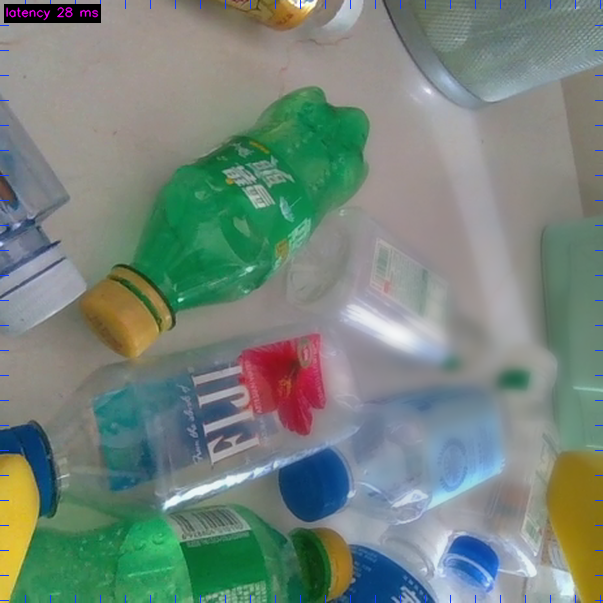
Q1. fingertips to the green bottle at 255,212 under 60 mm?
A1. nope

